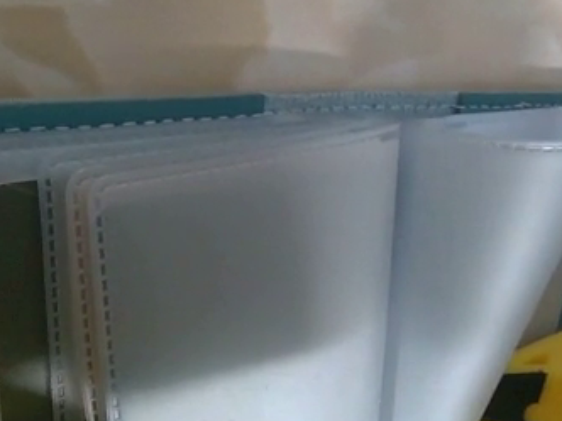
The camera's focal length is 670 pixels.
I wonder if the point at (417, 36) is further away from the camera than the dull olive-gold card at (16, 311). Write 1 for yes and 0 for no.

1

